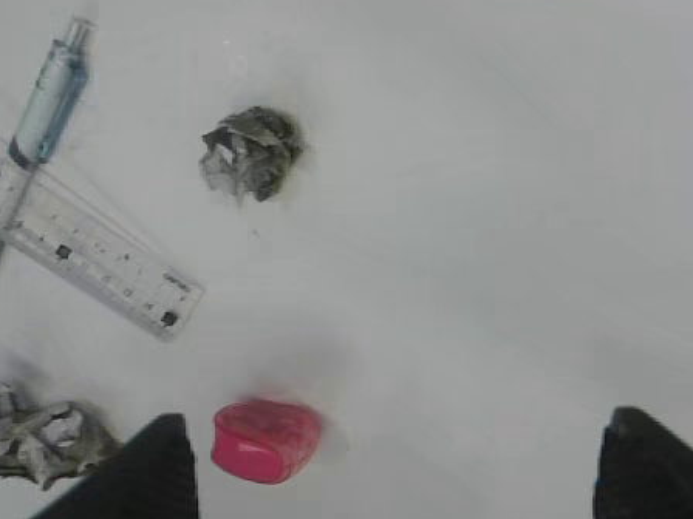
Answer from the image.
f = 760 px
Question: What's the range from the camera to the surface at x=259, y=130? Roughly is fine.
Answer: approximately 11 inches

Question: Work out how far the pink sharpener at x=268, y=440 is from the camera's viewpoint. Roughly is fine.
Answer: approximately 11 inches

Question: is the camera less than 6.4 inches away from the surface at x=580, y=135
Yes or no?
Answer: no

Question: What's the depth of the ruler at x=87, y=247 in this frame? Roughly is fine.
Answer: approximately 13 inches

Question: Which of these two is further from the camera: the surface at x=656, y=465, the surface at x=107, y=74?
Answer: the surface at x=107, y=74

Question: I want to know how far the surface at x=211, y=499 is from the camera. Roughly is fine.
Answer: approximately 13 inches

